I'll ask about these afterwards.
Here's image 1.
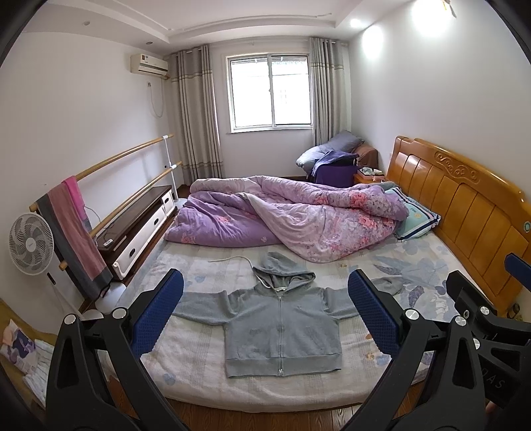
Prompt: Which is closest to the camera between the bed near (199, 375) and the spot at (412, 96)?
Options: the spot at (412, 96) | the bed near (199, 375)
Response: the bed near (199, 375)

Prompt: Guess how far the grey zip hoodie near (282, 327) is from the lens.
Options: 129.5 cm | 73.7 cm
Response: 73.7 cm

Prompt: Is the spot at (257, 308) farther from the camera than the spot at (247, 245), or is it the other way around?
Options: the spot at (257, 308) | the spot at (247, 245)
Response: the spot at (247, 245)

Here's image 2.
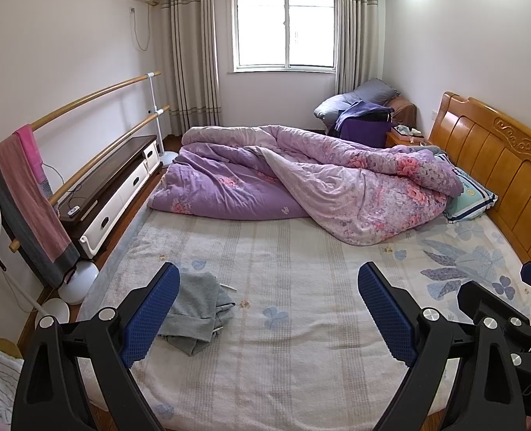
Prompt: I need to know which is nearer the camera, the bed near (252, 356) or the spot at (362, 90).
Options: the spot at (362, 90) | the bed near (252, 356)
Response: the bed near (252, 356)

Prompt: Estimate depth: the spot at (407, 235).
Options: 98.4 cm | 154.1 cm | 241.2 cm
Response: 98.4 cm

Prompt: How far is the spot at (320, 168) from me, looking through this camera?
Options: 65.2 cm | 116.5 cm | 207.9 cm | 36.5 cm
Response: 116.5 cm

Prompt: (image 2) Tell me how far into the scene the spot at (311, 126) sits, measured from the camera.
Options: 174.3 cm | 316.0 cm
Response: 316.0 cm

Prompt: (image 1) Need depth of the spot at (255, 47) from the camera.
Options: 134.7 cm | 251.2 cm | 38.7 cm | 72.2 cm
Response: 251.2 cm

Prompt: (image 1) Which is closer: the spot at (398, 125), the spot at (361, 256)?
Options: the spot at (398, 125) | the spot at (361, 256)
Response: the spot at (361, 256)

